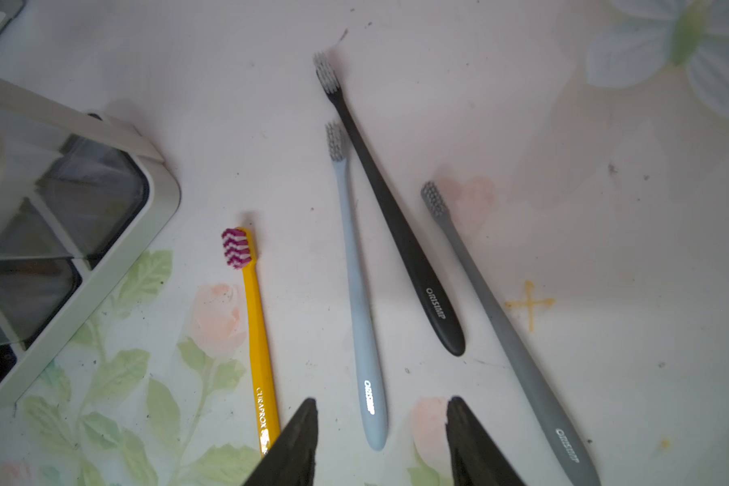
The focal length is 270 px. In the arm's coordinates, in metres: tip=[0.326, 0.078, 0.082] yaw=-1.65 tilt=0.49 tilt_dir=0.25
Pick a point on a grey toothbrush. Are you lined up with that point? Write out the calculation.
Grey toothbrush: at (365, 350)
Going straight down, the gripper lands at: (404, 341)
Error right in the image ≈ -0.024 m
Error up in the image ≈ -0.006 m
Image right, in the arm's axes = (cos(yaw), sin(yaw)) = (cos(-1.65), sin(-1.65)) = (-0.079, -0.997)
Image up, in the arm's axes = (-sin(yaw), cos(yaw)) = (0.997, -0.079)
Move = error right × image right + error up × image up = -0.024 × (-0.079, -0.997) + (-0.006) × (0.997, -0.079) = (-0.004, 0.024) m
Goal = tip + move = (0.326, 0.078) + (-0.004, 0.024) = (0.322, 0.102) m
Length of the move = √((-0.004)² + 0.024²) = 0.024 m
Lined up (within 0.02 m)? 0.024 ≥ 0.02, so no
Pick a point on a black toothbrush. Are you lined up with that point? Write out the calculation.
Black toothbrush: at (438, 309)
Going straight down, the gripper lands at: (404, 341)
Error right in the image ≈ 0.020 m
Error up in the image ≈ 0.021 m
Image right, in the arm's axes = (cos(yaw), sin(yaw)) = (cos(-1.65), sin(-1.65)) = (-0.079, -0.997)
Image up, in the arm's axes = (-sin(yaw), cos(yaw)) = (0.997, -0.079)
Move = error right × image right + error up × image up = 0.020 × (-0.079, -0.997) + 0.021 × (0.997, -0.079) = (0.019, -0.022) m
Goal = tip + move = (0.326, 0.078) + (0.019, -0.022) = (0.345, 0.056) m
Length of the move = √(0.019² + (-0.022)²) = 0.029 m
Lined up (within 0.02 m)? 0.029 ≥ 0.02, so no
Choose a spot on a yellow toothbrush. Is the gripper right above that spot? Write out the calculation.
Yellow toothbrush: at (236, 237)
Going straight down, the gripper lands at: (404, 341)
Error right in the image ≈ -0.102 m
Error up in the image ≈ 0.059 m
Image right, in the arm's axes = (cos(yaw), sin(yaw)) = (cos(-1.65), sin(-1.65)) = (-0.079, -0.997)
Image up, in the arm's axes = (-sin(yaw), cos(yaw)) = (0.997, -0.079)
Move = error right × image right + error up × image up = -0.102 × (-0.079, -0.997) + 0.059 × (0.997, -0.079) = (0.067, 0.097) m
Goal = tip + move = (0.326, 0.078) + (0.067, 0.097) = (0.393, 0.175) m
Length of the move = √(0.067² + 0.097²) = 0.118 m
Lined up (within 0.02 m)? 0.118 ≥ 0.02, so no
